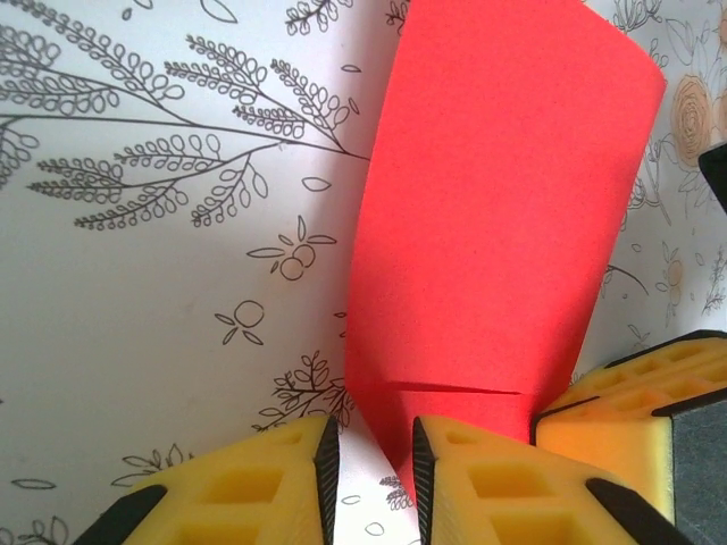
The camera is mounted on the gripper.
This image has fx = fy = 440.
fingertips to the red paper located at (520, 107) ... 9 cm
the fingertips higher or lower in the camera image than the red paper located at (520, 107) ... lower
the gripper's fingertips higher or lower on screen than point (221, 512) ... higher
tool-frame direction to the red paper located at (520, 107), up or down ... up
